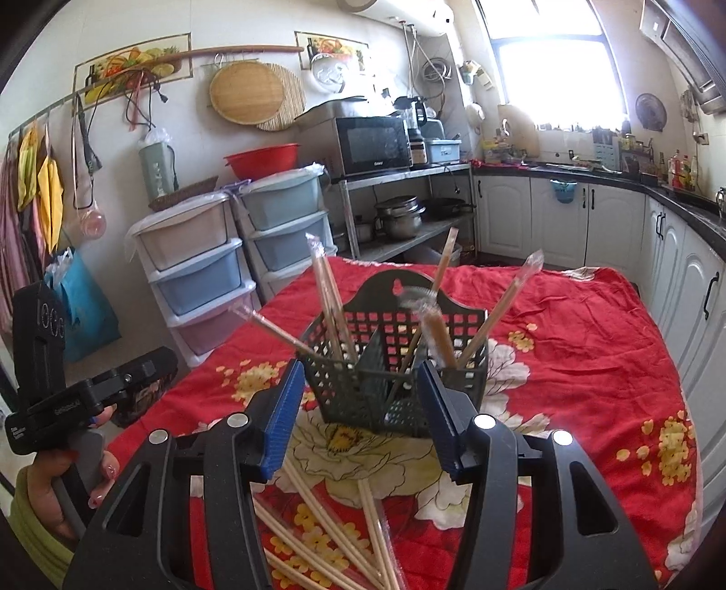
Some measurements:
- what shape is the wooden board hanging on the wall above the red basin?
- it's round.
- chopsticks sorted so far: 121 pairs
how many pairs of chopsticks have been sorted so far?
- 121 pairs
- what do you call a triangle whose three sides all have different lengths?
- it's called a scalene triangle.
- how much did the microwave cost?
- can't tell from the photo
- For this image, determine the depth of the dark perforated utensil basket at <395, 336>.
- ~29.9 cm
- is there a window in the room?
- yes, there is
